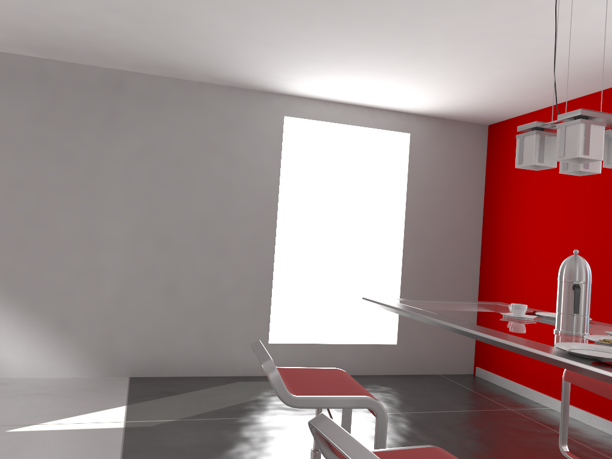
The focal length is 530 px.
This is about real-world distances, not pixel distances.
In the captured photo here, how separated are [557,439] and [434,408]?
896 millimetres

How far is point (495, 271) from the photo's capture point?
17.3ft

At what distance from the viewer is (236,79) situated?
4541mm

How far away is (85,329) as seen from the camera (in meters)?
4.41

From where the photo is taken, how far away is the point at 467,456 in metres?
3.27

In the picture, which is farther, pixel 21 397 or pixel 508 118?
pixel 508 118

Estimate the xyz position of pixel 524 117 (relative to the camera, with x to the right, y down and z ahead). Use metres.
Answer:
(2.07, -1.06, 5.03)

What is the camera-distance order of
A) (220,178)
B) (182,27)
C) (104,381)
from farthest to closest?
(220,178) > (104,381) > (182,27)

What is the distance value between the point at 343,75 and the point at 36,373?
3464 millimetres

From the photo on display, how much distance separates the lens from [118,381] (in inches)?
172

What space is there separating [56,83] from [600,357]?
4383 millimetres

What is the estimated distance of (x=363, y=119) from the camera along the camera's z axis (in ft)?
16.9

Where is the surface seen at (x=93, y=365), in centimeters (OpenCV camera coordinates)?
(-177, 114, 443)

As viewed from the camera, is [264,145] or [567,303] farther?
[264,145]

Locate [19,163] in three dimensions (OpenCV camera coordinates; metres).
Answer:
(-2.31, -0.53, 4.27)

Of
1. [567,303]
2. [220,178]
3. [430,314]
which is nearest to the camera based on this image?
[567,303]

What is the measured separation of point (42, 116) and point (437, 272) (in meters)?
3.88

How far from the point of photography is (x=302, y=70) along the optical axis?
418cm

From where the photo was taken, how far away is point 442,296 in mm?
5392

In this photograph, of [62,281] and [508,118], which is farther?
[508,118]

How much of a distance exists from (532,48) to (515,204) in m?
1.96

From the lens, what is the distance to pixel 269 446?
321 centimetres

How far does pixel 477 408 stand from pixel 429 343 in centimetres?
111
